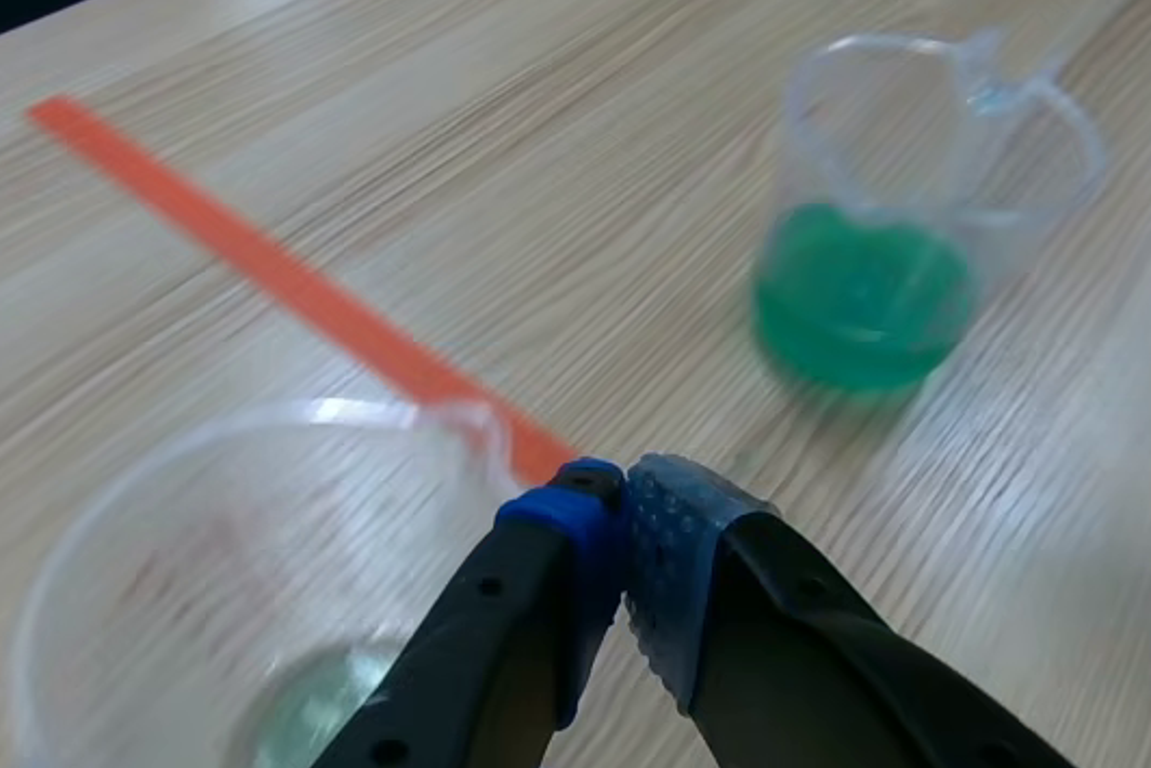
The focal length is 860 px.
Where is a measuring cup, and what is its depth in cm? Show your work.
Pixel: (933, 169)
Edges: (903, 384), (959, 43)
Apparent span = sqrt((959 - 903)^2 + (384 - 43)^2) = 346 px
Actual span ≈ 11.2 cm
Depth = focal length * actual span / apparent span = 860 * 11.2 / 346 = 27.8 cm
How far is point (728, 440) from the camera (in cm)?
28.7
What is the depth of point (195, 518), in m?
0.19
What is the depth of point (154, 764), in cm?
21.8
